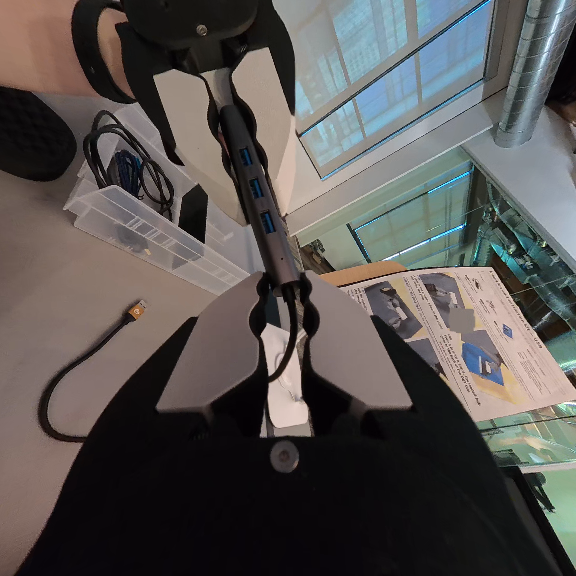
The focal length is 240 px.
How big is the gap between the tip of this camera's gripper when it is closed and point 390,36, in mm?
3313

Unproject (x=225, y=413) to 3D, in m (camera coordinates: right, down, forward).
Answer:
(-0.017, 0.034, 0.066)

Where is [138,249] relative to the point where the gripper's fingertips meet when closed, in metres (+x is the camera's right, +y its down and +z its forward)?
(-0.210, -0.047, 0.197)

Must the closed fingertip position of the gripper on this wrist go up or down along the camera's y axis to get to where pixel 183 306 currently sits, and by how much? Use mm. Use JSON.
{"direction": "down", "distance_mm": 37}

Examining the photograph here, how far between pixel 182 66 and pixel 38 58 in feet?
0.537

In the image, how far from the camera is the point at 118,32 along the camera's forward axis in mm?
131

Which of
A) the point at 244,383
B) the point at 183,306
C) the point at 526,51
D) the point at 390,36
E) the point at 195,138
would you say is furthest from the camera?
the point at 390,36

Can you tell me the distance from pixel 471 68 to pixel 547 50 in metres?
0.888

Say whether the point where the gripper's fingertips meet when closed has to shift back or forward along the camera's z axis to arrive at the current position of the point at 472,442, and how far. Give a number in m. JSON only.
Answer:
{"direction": "back", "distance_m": 0.089}

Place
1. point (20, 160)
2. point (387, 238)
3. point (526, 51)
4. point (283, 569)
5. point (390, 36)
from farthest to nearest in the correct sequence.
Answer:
point (387, 238)
point (390, 36)
point (526, 51)
point (20, 160)
point (283, 569)

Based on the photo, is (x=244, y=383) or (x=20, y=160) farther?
(x=20, y=160)

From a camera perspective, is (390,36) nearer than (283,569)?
No

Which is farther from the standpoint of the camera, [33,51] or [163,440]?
[33,51]

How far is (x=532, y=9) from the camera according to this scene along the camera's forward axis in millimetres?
1767

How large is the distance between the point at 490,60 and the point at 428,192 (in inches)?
69.33

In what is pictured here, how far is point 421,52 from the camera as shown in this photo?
7.912 feet

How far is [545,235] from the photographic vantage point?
2249 millimetres

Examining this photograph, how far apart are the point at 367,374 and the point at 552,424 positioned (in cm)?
585.0

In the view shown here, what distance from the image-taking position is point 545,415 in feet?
12.625

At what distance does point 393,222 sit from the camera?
181.23 inches

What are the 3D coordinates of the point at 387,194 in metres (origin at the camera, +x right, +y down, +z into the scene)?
(1.409, -1.324, 3.423)

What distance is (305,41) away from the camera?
2190 millimetres

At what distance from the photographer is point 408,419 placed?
61 millimetres

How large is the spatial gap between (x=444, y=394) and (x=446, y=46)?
371.6cm

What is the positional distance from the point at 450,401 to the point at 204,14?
211mm

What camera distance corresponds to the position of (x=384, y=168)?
10.555 feet

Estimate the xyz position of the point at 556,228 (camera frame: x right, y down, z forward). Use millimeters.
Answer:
(2433, -536, 2186)
